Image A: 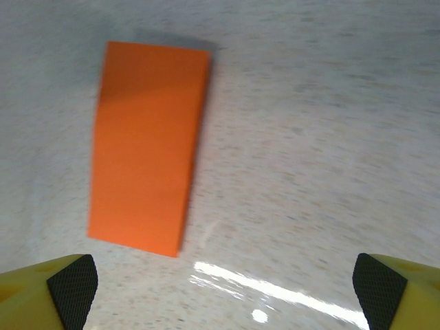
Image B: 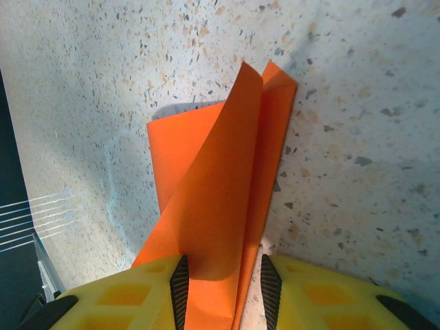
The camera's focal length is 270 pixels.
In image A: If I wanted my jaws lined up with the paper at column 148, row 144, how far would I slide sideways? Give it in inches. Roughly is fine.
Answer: left by 3
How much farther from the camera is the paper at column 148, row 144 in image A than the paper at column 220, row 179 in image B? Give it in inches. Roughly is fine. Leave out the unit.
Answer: 7
